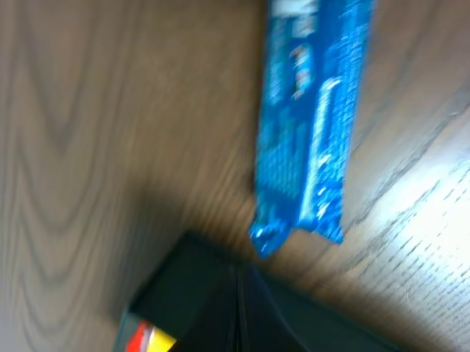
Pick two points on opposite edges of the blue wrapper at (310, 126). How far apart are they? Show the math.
True size ≈ 4.2 cm
Edges: (260, 122), (350, 130)
Size in pixels = √((350 − 260)² + (130 − 122)²) = 90 px
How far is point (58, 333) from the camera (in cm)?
40.8
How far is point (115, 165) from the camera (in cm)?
24.6
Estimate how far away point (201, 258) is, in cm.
22.8
